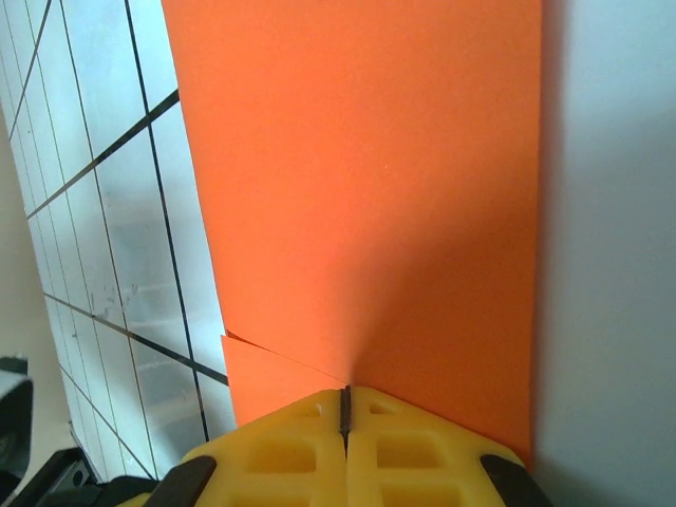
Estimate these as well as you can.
**From the gripper's perspective, how far above or below its aim is the bright orange paper sheet at pixel (362, 132) in cm? Tell me briefly.**
6 cm up in the wrist view.

